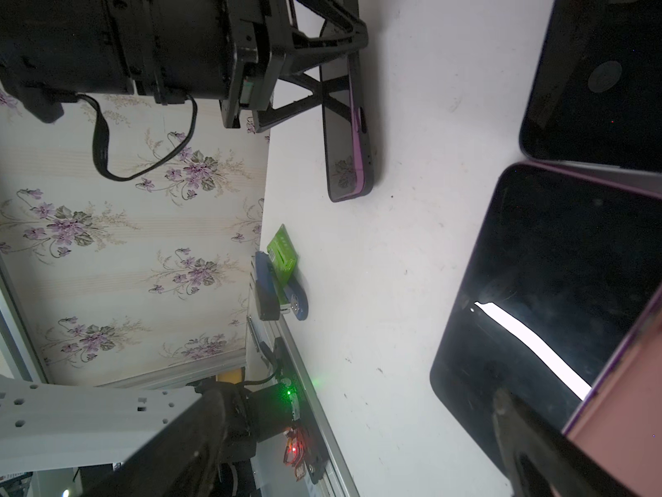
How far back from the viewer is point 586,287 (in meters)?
0.110

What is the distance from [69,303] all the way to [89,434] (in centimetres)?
35.6

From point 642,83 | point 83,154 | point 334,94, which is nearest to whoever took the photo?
point 642,83

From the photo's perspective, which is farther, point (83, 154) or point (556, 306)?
point (83, 154)

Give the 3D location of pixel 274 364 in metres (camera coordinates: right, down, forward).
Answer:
(-0.089, 0.176, 0.464)

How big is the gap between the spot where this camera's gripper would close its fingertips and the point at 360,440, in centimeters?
23.8

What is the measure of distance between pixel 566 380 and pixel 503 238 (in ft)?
0.219

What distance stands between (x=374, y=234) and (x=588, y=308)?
0.157 meters

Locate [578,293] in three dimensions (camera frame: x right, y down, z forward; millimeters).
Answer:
(108, 18, 113)

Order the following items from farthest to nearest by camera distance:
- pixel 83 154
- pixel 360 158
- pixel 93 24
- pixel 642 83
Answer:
pixel 83 154 > pixel 360 158 > pixel 93 24 > pixel 642 83

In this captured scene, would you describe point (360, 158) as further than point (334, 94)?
No

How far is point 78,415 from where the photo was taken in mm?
287

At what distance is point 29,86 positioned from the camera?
0.162 metres

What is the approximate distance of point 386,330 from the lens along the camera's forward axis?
0.239 meters

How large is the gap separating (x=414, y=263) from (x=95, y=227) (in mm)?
544

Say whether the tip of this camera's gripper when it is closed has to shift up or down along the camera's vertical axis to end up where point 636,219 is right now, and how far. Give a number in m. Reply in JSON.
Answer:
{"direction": "up", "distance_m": 0.060}

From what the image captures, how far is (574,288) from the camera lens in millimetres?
114

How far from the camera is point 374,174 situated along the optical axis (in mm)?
239

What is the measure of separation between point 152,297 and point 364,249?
0.537 metres

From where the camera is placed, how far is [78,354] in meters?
0.601

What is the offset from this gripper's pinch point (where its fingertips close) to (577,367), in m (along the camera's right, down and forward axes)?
(0.101, -0.001, 0.019)

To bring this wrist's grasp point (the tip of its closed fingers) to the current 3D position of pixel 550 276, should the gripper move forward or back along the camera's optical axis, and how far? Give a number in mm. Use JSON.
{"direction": "forward", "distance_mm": 26}

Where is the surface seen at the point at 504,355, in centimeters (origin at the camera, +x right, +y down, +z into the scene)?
(9.4, 5.4, 14.3)

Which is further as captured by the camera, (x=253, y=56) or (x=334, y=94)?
(x=334, y=94)

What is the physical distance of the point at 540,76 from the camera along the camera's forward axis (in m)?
0.122

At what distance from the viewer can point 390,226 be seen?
22.5 centimetres

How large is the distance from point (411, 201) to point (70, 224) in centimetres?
55.3
